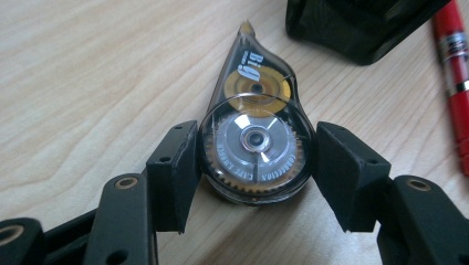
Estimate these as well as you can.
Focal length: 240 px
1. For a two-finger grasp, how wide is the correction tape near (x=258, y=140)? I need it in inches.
2 in
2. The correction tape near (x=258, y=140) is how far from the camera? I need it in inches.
3 in
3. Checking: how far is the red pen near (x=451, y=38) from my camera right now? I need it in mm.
137 mm
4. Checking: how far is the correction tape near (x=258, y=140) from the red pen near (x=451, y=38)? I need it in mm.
138 mm
